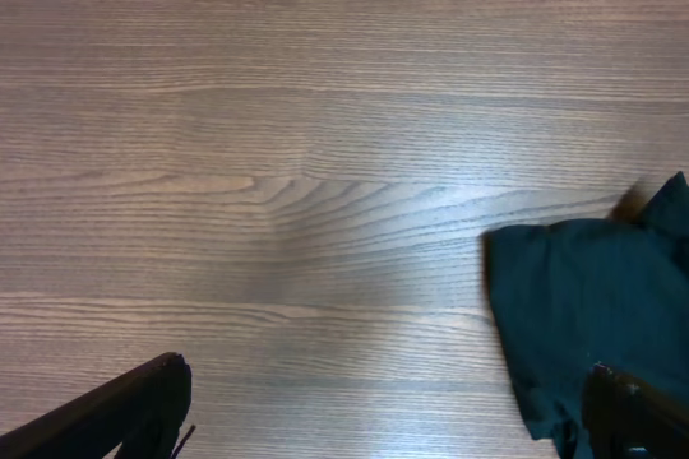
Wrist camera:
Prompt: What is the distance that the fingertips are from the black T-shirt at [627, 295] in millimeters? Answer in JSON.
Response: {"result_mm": 365}

